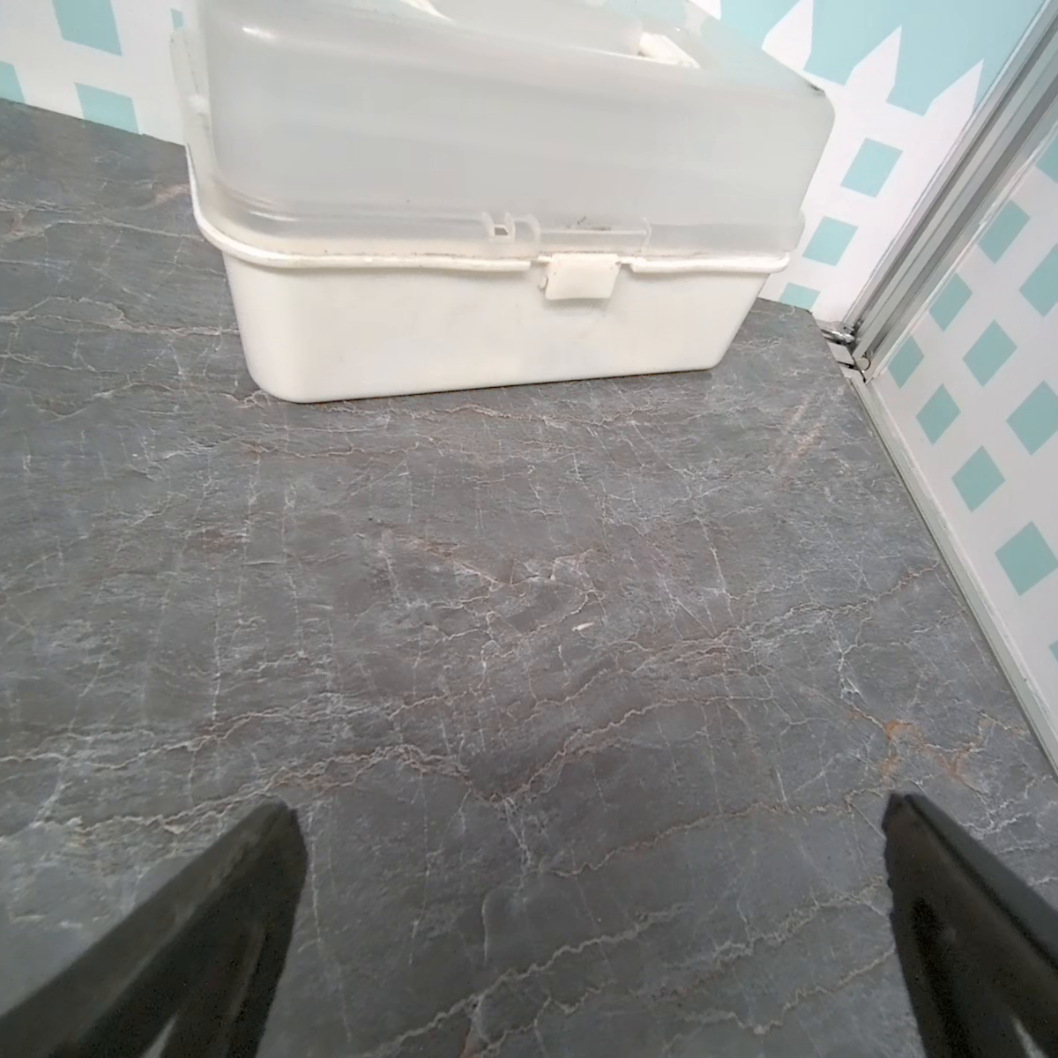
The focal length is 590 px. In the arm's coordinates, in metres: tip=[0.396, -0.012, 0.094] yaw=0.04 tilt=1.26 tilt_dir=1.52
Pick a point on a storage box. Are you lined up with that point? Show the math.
Storage box: pixel (502, 189)
Where the gripper would land if lowered vertically: (503, 960)
Error right in the picture: about -0.038 m
Error up in the picture: about 0.200 m
Picture right, in the arm's axes = (cos(yaw), sin(yaw)) = (cos(0.04), sin(0.04)) = (0.999, 0.040)
Picture up, in the arm's axes = (-sin(yaw), cos(yaw)) = (-0.040, 0.999)
Move = error right * picture right + error up * picture up = -0.038 * (0.999, 0.040) + 0.200 * (-0.040, 0.999) = (-0.046, 0.198) m
New position = tip + move = (0.396, -0.012) + (-0.046, 0.198) = (0.350, 0.186) m
Length of the move = sqrt((-0.046)^2 + 0.198^2) = 0.203 m
Lined up (within 0.02 m)? 0.203 >= 0.02, so no
